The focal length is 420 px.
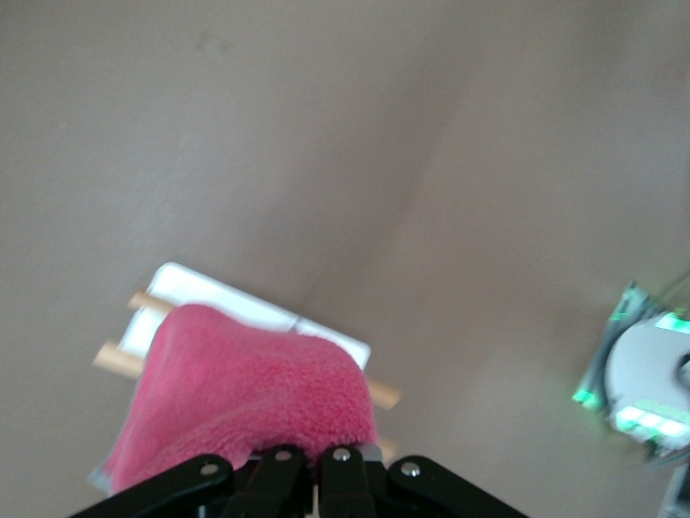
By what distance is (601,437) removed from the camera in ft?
2.005

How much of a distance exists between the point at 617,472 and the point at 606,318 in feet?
0.767

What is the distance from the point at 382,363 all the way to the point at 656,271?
18.75 inches

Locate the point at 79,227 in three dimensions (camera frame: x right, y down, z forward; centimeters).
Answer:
(-25.2, -3.4, 38.8)

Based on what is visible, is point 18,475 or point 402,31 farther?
point 402,31

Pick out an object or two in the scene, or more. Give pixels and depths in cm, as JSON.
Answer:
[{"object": "cloth", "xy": [243, 394], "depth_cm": 13.7}]

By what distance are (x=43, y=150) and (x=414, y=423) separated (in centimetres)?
48.3

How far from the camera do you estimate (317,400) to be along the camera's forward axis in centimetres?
13.2

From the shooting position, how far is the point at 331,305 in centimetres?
47.0

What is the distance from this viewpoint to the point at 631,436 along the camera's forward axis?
63.2 cm

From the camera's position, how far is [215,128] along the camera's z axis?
1.401 ft

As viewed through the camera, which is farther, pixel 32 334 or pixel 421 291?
pixel 421 291

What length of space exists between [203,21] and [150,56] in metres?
0.066

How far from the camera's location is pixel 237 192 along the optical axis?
1.428ft

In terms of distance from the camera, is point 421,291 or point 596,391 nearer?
point 421,291

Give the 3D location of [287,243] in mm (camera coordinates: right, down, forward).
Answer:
(-66, -22, 453)

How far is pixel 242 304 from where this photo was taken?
0.430m

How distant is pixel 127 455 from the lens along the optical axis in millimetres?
138
